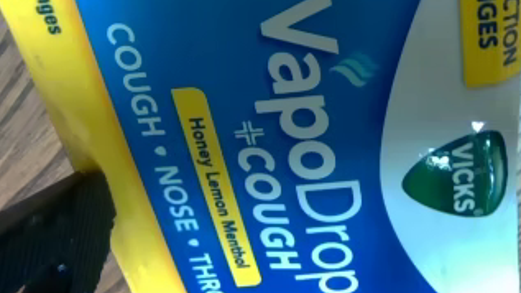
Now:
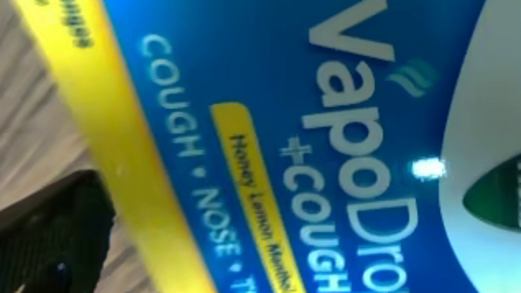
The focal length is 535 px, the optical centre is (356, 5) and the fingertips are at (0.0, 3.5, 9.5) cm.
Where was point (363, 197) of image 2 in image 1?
[310, 178]
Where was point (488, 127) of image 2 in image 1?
[425, 116]
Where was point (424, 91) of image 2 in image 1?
[366, 81]
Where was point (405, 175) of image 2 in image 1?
[348, 158]
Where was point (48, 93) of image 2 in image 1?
[19, 98]
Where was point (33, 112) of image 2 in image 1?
[6, 118]
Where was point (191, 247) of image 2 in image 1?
[153, 223]
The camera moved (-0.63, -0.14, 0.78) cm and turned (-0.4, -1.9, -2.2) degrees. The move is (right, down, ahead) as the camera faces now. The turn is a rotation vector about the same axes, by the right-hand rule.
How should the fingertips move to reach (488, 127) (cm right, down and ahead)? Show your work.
Same point in image 1: (425, 116)
Lens distortion: small
Corrected for the turn = (425, 116) rotated by (0.4, 1.9, 2.2) degrees = (439, 116)
Parallax in x = 439 - 488 = -49 px
Pixels from centre = 439 - 356 = 83 px
Depth = (focal length * move right - pixels from centre * move ahead) / parallax = (535 * (-0.63) - 83 * 0.78) / (-49) = (-337.05 - 64.74) / (-49) = -401.79 / (-49) = 8.2 cm
Right of the camera = (x - centre x) * depth / focal length = (488 - 356) * 8.2 / 535 = 2.0 cm
Down from the camera = (y - centre y) * depth / focal length = (127 - 5) * 8.2 / 535 = 1.9 cm
Offset = (right, down, depth) - fingertips = (2.0, 1.9, 8.2) - (0.0, 3.5, 9.5) = (2.0, -1.6, -1.3) cm
Between the fingers? no
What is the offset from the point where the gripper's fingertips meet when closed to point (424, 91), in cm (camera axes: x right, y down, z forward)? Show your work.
Same point in image 1: (366, 81)
Lens distortion: small
Corrected for the turn = (366, 81) rotated by (0.4, 1.9, 2.2) degrees = (381, 78)
Parallax in x = 381 - 424 = -43 px
Pixels from centre = 381 - 356 = 25 px
Depth = (focal length * move right - pixels from centre * move ahead) / parallax = (535 * (-0.63) - 25 * 0.78) / (-43) = (-337.05 - 19.5) / (-43) = -356.55 / (-43) = 8.3 cm
Right of the camera = (x - centre x) * depth / focal length = (424 - 356) * 8.3 / 535 = 1.1 cm
Down from the camera = (y - centre y) * depth / focal length = (91 - 5) * 8.3 / 535 = 1.3 cm
Offset = (right, down, depth) - fingertips = (1.1, 1.3, 8.3) - (0.0, 3.5, 9.5) = (1.1, -2.2, -1.2) cm
Between the fingers? no
